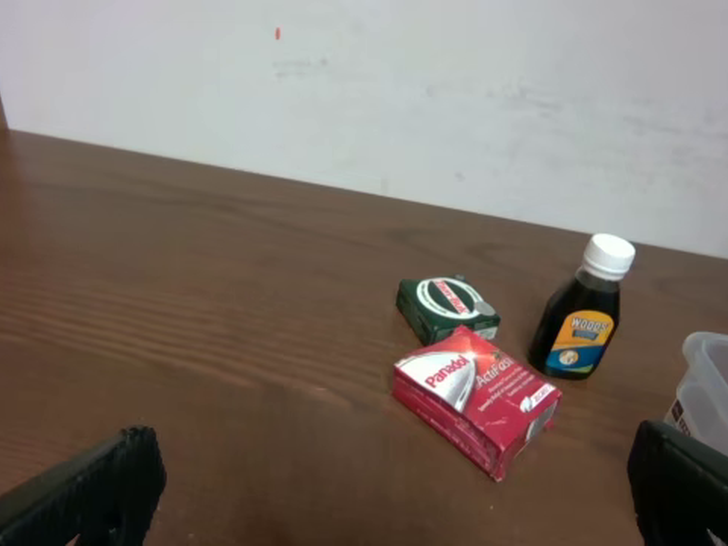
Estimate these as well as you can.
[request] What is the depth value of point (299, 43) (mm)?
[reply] About 540mm from the camera.
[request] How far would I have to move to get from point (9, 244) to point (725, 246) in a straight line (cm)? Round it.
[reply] roughly 76cm
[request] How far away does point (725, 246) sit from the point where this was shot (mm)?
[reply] Roughly 576mm from the viewpoint.
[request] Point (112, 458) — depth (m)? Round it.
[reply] 0.08m from the camera.
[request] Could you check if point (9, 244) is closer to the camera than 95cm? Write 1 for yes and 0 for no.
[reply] 1
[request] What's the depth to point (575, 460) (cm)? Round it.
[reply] I'd estimate 30cm.
